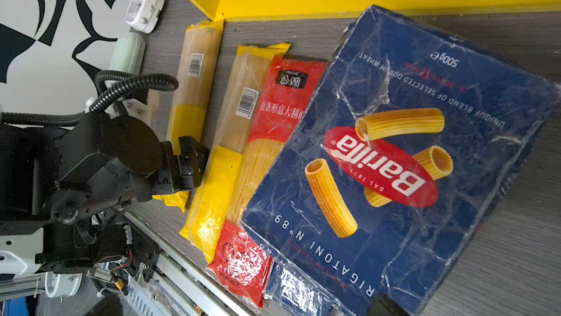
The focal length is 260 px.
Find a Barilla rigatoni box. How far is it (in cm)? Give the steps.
Location: (407, 150)
Edge pixels: (323, 287), (466, 42)
Size in pixels = √((466 - 323)² + (287 - 42)²) = 284 px
Physical size ≈ 19.7 cm
Depth = focal length × physical size / size in pixels = 260 × 19.7 / 284 = 18.0 cm
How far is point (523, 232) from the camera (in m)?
0.207
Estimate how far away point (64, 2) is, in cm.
60.2
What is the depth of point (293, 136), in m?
0.219
